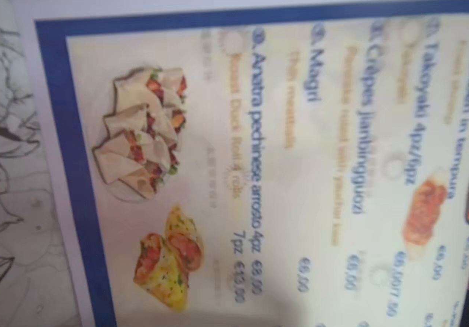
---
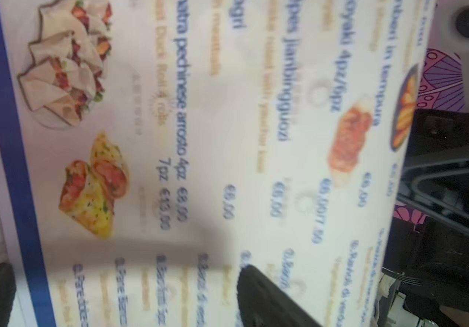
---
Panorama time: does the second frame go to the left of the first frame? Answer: no
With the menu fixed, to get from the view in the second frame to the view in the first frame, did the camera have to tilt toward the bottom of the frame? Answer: no
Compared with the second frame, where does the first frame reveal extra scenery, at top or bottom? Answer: top
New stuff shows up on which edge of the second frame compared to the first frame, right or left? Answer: right
